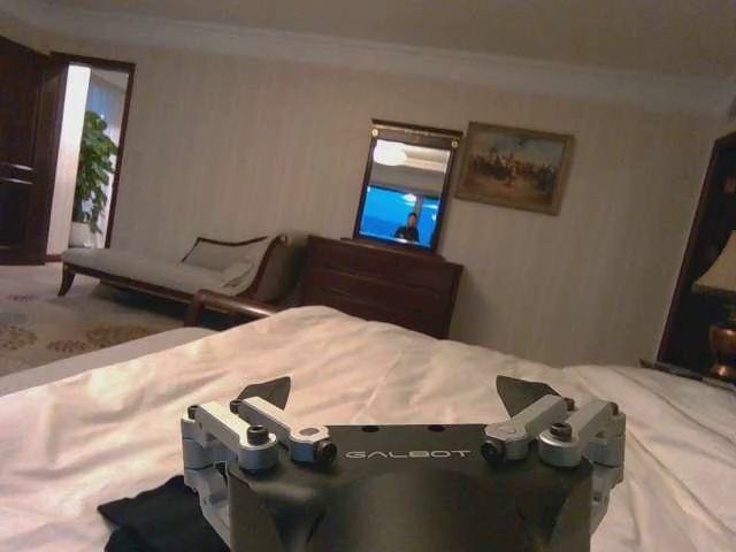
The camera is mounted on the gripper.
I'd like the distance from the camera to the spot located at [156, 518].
About 0.46 meters.
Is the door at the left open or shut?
Open
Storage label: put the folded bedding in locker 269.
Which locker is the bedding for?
Locker 269
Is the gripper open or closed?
The gripper is open, with its two fingers spread apart.
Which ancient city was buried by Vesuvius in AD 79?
Pompeii was buried when Vesuvius erupted in AD 79.
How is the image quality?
The image is somewhat dim, soft and grainy.
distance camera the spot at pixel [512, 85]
About 3.51 meters.
